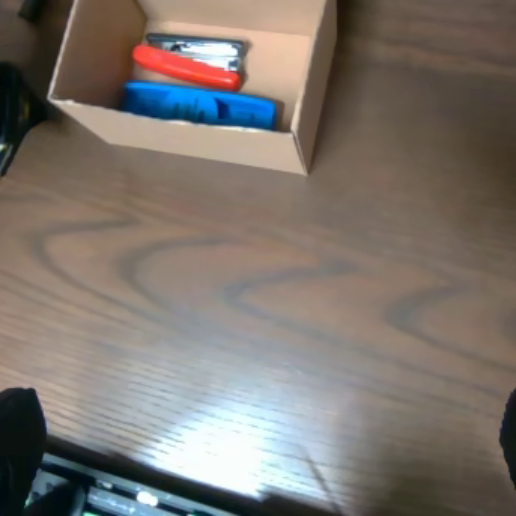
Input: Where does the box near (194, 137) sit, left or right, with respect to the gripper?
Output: Left
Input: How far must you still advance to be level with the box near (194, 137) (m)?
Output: Approximately 0.300 metres
